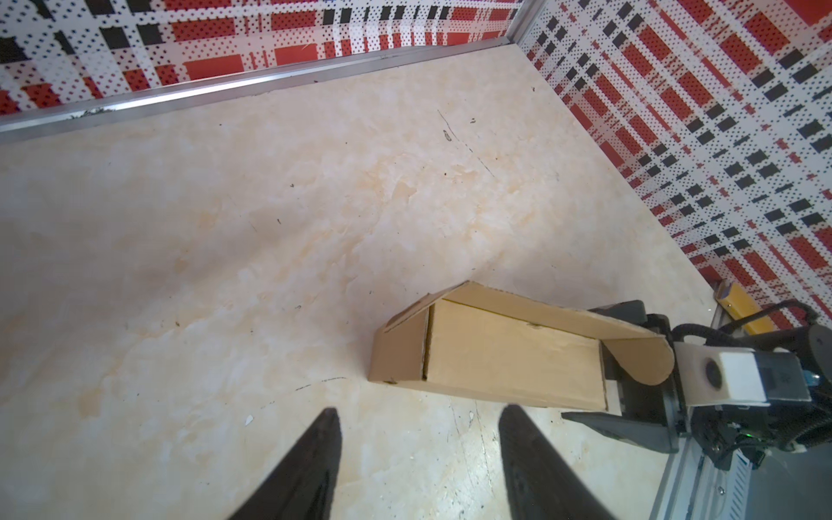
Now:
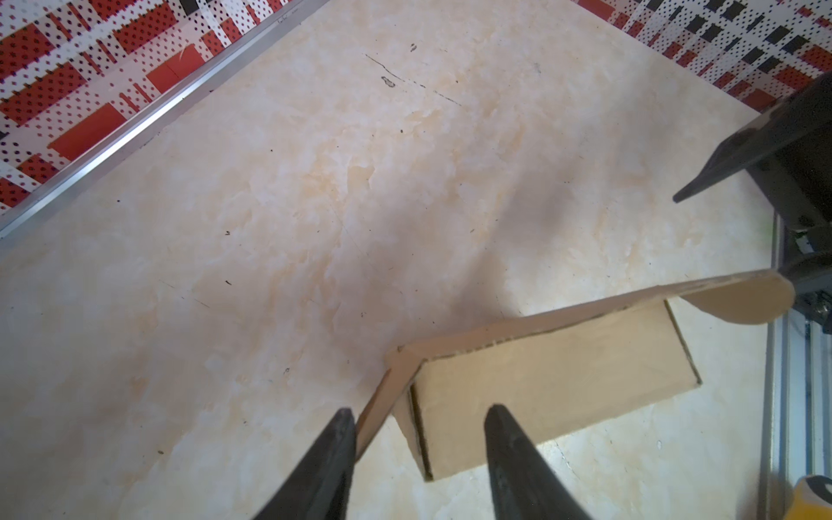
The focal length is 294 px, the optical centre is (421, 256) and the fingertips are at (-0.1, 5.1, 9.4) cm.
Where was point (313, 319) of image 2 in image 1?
[333, 277]
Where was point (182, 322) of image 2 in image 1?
[233, 233]
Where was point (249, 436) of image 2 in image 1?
[250, 344]
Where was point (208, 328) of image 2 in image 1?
[250, 247]
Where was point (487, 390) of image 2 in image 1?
[474, 345]
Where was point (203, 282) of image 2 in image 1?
[260, 212]
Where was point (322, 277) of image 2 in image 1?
[350, 250]
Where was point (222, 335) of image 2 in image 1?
[259, 257]
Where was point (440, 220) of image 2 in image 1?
[452, 250]
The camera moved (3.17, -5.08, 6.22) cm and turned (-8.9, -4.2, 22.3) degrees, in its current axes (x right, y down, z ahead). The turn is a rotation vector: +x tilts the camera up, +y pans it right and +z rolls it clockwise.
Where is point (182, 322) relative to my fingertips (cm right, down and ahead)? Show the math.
Same point in image 1: (233, 233)
Lens distortion: small
With the camera's turn undone = (233, 233) rotated by (8.9, 4.2, -22.3) degrees = (257, 256)
Shift in x = 257 - 182 = 75 px
Pixels from centre = 257 - 421 = -164 px
Depth = (focal length × move right - pixels from centre × move ahead) / shift = (294 × 3.17 - (-164) × 6.22) / 75 = (931.98 - (-1020.08)) / 75 = 1952.06 / 75 = 26.0 cm
Right of the camera ≈ -21.3 cm
Down from the camera ≈ 5.4 cm
Offset = (right, down, depth) - fingertips = (-21.3, 5.4, 26.0) - (-0.1, 5.1, 9.4) = (-21.2, 0.3, 16.6) cm
Between the fingers? no
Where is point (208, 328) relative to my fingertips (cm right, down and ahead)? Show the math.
Same point in image 1: (250, 247)
Lens distortion: small
With the camera's turn undone = (250, 247) rotated by (8.9, 4.2, -22.3) degrees = (278, 263)
Shift in x = 278 - 208 = 70 px
Pixels from centre = 278 - 421 = -143 px
Depth = (focal length × move right - pixels from centre × move ahead) / shift = (294 × 3.17 - (-143) × 6.22) / 70 = (931.98 - (-889.46)) / 70 = 1821.44 / 70 = 26.0 cm
Right of the camera ≈ -19.0 cm
Down from the camera ≈ 5.9 cm
Offset = (right, down, depth) - fingertips = (-19.0, 5.9, 26.0) - (-0.1, 5.1, 9.4) = (-18.9, 0.8, 16.6) cm
Between the fingers? no
